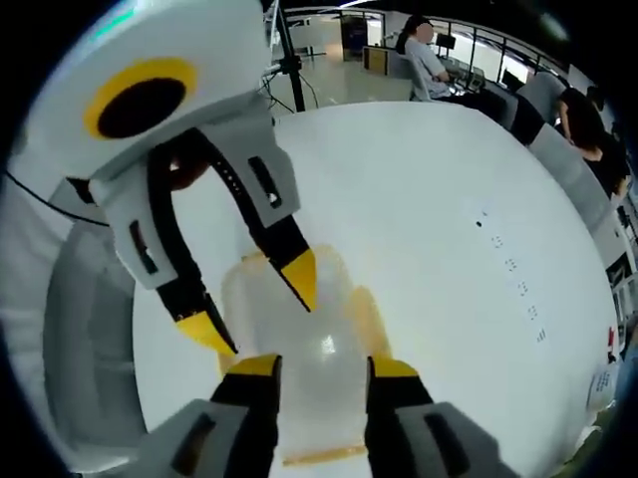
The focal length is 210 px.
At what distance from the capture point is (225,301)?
23.7 cm

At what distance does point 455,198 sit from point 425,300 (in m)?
0.189

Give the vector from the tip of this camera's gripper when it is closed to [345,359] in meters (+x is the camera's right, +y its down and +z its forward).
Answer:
(0.015, 0.053, 0.066)

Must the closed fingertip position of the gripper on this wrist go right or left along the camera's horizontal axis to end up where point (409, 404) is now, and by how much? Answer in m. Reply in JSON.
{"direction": "right", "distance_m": 0.021}

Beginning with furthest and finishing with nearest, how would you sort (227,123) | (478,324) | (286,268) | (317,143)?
(317,143)
(478,324)
(286,268)
(227,123)

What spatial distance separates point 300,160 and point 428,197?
0.760 ft

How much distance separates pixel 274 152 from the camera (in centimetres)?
8.7

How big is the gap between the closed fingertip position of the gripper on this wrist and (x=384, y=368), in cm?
4.6

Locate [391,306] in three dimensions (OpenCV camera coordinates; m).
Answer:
(0.078, 0.057, 0.216)

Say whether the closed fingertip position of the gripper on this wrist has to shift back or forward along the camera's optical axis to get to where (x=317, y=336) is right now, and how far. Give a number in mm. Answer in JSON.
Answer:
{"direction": "forward", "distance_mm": 81}

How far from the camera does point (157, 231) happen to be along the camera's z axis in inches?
2.93

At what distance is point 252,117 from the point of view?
0.243 feet

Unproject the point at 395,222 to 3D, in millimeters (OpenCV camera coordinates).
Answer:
(102, -43, 270)

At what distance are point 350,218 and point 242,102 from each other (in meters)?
0.228

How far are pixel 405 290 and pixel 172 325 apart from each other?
1.001ft

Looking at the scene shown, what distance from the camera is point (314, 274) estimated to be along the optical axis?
0.400 ft

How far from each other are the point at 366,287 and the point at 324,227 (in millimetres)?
97

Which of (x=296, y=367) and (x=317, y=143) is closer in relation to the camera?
(x=296, y=367)

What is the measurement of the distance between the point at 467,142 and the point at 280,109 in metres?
0.958

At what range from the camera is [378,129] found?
1.317 feet

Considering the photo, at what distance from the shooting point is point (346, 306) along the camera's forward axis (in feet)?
0.727

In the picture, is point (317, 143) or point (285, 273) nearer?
point (285, 273)

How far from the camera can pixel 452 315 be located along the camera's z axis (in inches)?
7.87

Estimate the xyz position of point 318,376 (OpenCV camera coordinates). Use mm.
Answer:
(-2, 125, 187)

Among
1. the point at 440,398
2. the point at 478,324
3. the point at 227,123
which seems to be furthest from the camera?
the point at 478,324

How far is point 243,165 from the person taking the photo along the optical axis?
0.083 meters

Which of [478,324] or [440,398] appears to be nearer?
[440,398]
